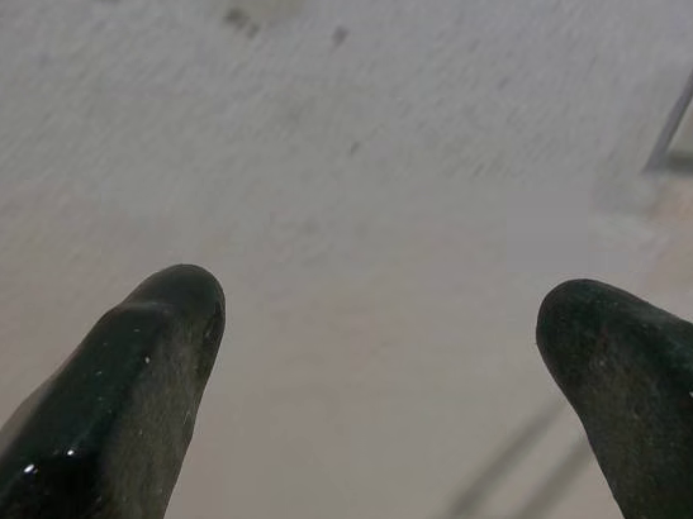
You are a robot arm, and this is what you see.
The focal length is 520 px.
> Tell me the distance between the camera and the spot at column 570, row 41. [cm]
It's roughly 15.2 cm from the lens.
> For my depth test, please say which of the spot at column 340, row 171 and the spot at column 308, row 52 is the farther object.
My answer is the spot at column 340, row 171.
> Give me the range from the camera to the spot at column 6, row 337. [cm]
I'd estimate 16.8 cm.
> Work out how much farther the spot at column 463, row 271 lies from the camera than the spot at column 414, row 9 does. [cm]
That's about 5.4 cm.
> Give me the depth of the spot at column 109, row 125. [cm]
I'd say 13.9 cm.
